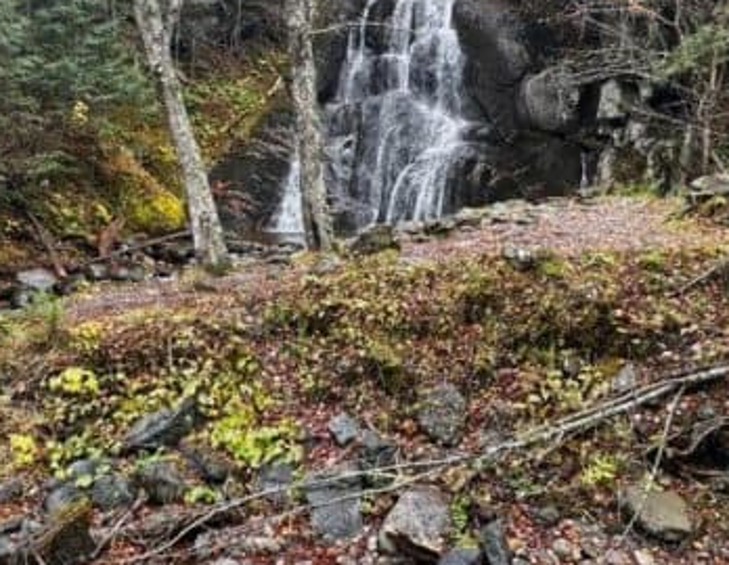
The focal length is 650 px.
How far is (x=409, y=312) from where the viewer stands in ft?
22.8

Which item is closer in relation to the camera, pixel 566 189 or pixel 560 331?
pixel 560 331

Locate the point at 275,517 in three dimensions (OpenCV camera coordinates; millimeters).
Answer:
(-751, 1990, 5161)

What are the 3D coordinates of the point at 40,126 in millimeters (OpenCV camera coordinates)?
(-7073, -3270, 14537)

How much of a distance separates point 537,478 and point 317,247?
18.2 feet

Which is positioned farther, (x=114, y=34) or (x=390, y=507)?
(x=114, y=34)

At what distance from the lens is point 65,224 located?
47.0ft

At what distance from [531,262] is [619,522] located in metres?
3.04

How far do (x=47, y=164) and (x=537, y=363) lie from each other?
445 inches

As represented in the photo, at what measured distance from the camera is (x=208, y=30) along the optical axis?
23.2 m

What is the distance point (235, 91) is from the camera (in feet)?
69.6

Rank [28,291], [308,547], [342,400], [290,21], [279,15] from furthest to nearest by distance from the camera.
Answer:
[279,15] > [28,291] > [290,21] > [342,400] > [308,547]

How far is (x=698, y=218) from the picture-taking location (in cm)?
998

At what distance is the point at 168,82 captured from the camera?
9781mm

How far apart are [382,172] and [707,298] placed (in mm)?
12724

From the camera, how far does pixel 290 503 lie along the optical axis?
5434 mm

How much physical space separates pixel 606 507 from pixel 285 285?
4.27 m

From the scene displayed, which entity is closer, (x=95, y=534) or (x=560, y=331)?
(x=95, y=534)

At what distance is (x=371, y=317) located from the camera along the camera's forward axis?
22.8ft

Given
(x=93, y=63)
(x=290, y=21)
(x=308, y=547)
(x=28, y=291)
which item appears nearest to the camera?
(x=308, y=547)

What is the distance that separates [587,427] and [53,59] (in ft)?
47.1

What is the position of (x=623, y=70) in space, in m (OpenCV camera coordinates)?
(6.18, -4.92, 16.82)

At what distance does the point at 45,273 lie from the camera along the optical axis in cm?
1253
